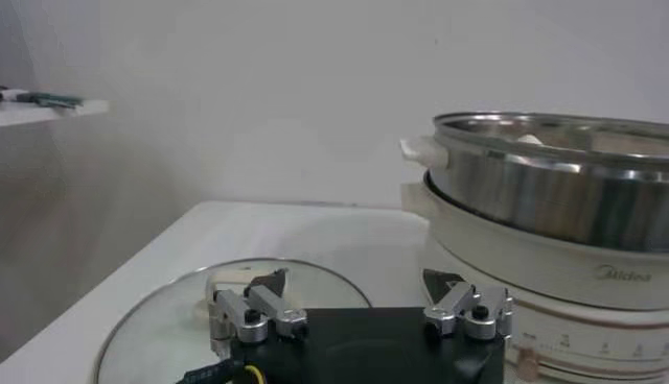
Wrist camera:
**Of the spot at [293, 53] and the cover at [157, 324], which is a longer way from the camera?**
the spot at [293, 53]

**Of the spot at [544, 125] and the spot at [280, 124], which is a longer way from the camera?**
the spot at [280, 124]

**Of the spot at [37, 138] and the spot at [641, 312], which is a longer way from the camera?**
the spot at [37, 138]

